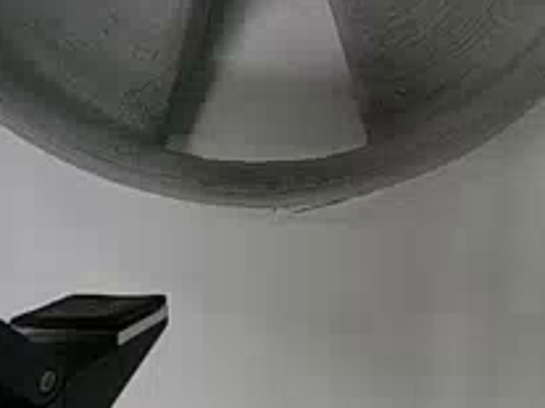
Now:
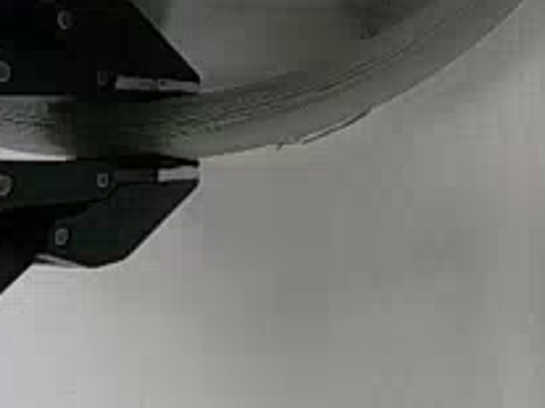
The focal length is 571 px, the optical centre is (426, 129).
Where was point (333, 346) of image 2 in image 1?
[307, 363]
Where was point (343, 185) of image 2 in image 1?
[327, 234]
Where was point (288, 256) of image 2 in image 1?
[278, 287]
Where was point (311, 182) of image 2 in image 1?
[302, 229]
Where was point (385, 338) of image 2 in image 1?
[350, 361]
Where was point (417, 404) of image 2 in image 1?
out of view
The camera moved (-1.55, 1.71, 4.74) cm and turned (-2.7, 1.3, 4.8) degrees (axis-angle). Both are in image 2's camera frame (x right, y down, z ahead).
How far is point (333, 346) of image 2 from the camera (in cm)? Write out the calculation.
Same point in image 1: (307, 363)
Lens distortion: small
Without the rotation = (307, 363) rotated by (2.7, -1.3, -4.8) degrees = (314, 343)
Shift in x = 314 - 333 = -19 px
Pixels from centre = 314 - 426 = -112 px
Depth = (focal length · move right - pixels from centre · move ahead) / shift = (571 · (-1.55) - (-112) · 4.74) / (-19) = (-885.05 - (-530.88)) / (-19) = -354.17 / (-19) = 18.6 cm
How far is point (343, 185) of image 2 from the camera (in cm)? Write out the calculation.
Same point in image 1: (327, 234)
Lens distortion: small
Without the rotation = (327, 234) rotated by (2.7, -1.3, -4.8) degrees = (322, 215)
Shift in y = 215 - 185 = 30 px
Pixels from centre = 215 - 129 = 86 px
Depth = (focal length · move down - pixels from centre · move ahead) / shift = (571 · 1.71 - 86 · 4.74) / 30 = (976.41 - 407.64) / 30 = 568.77 / 30 = 19.0 cm
